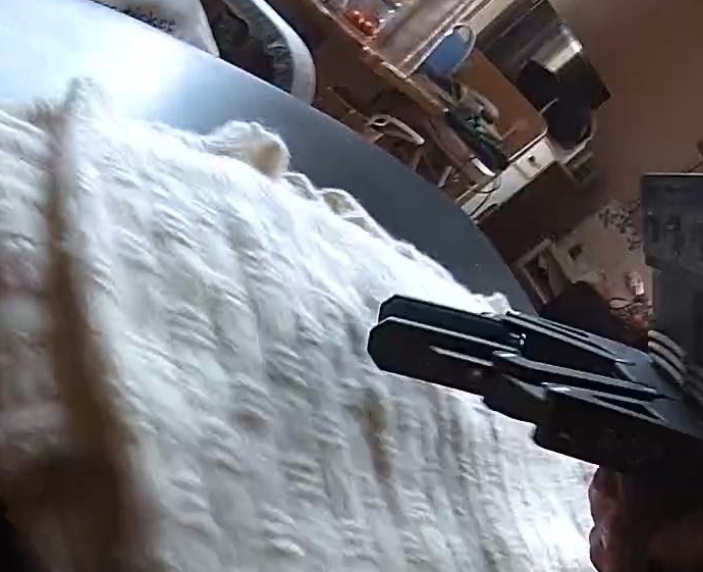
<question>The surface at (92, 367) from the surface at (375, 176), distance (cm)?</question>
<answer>About 51.6cm apart.</answer>
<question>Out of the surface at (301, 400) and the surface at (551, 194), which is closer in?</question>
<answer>The surface at (301, 400), it seems.</answer>
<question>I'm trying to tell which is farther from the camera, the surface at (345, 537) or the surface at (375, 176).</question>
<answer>The farther one is the surface at (375, 176).</answer>
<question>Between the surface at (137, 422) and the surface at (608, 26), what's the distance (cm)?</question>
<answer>~329.1cm</answer>
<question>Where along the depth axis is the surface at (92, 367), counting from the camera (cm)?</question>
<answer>12.8cm, roughly.</answer>
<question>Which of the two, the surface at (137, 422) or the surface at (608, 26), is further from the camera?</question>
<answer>The surface at (608, 26), I'd say.</answer>
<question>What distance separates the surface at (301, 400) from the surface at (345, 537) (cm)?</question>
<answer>They're about 4.3cm apart.</answer>
